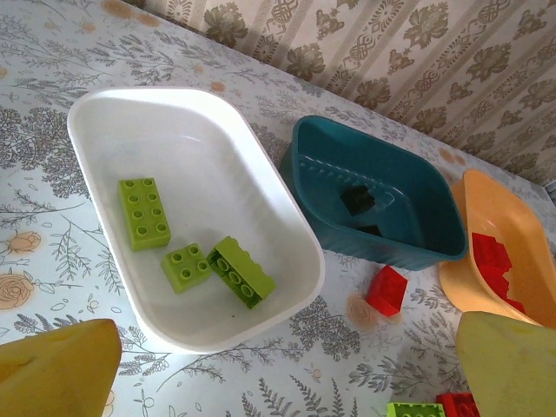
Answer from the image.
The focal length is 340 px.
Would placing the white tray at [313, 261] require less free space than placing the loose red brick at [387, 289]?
No

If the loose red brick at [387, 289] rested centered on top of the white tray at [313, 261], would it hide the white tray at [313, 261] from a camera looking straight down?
No

